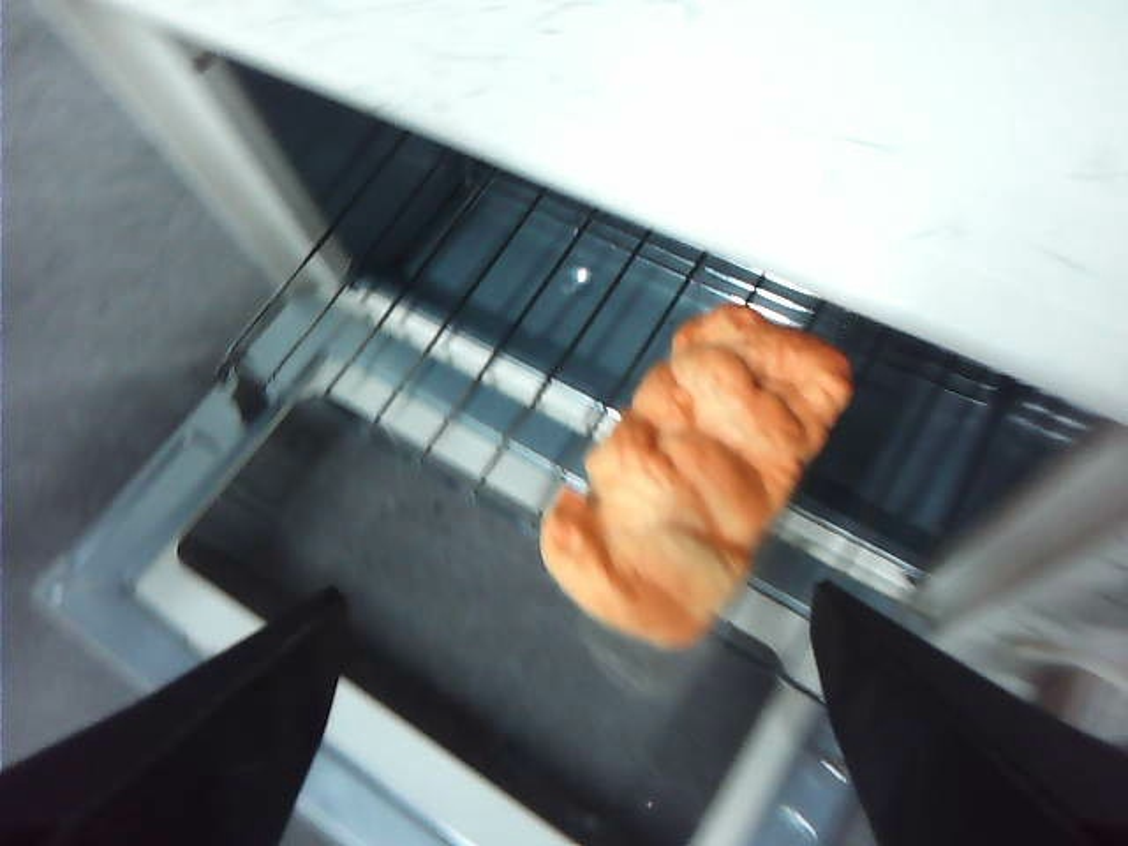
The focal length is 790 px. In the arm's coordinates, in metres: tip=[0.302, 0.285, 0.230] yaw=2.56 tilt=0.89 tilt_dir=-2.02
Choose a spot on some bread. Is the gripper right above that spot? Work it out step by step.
Bread: pixel (697, 473)
Spot straight below the gripper: (660, 760)
Offset right in the image ≈ 0.020 m
Offset up in the image ≈ 0.057 m
Image right, in the arm's axes = (cos(yaw), sin(yaw)) = (cos(2.56), sin(2.56)) = (-0.836, 0.549)
Image up, in the arm's axes = (-sin(yaw), cos(yaw)) = (-0.549, -0.836)
Move = offset right * image right + offset up * image up = 0.020 * (-0.836, 0.549) + 0.057 * (-0.549, -0.836) = (-0.048, -0.037) m
Goal = tip + move = (0.302, 0.285) + (-0.048, -0.037) = (0.254, 0.248) m
Distance to move = sqrt((-0.048)^2 + (-0.037)^2) = 0.061 m
Lined up (within 0.02 m)? 0.061 >= 0.02, so no
